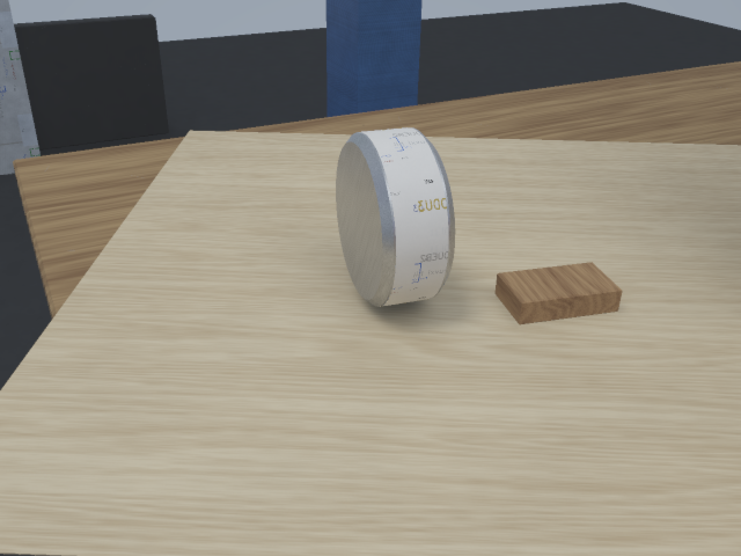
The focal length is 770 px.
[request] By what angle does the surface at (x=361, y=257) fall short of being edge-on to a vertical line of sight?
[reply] 0°.
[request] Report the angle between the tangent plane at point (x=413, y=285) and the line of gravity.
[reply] 24°.
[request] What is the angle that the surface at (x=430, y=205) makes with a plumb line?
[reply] 29°.
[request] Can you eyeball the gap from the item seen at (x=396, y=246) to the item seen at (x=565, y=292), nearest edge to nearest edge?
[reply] 3.4 cm.
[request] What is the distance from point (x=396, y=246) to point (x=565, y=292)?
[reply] 9.4 cm.
